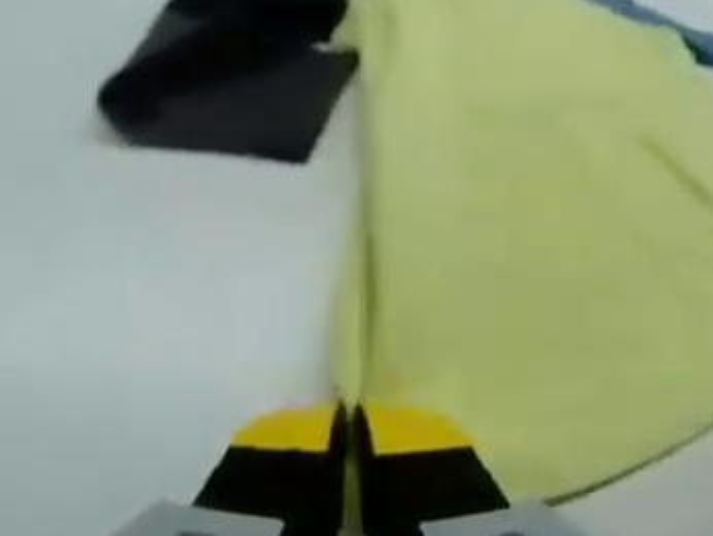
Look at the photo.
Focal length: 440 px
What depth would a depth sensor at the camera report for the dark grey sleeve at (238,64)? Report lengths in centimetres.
Roughly 20.6 cm from the viewpoint.
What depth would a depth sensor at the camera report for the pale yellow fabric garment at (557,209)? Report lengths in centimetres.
Roughly 17.9 cm from the viewpoint.
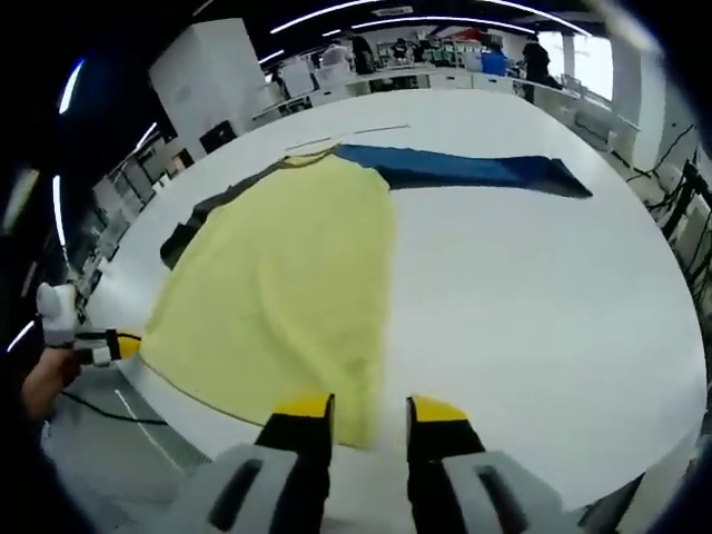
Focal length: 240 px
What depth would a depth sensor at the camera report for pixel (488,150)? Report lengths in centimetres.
Roughly 28.6 cm from the viewpoint.
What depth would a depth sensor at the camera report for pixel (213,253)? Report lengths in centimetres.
Roughly 28.9 cm from the viewpoint.
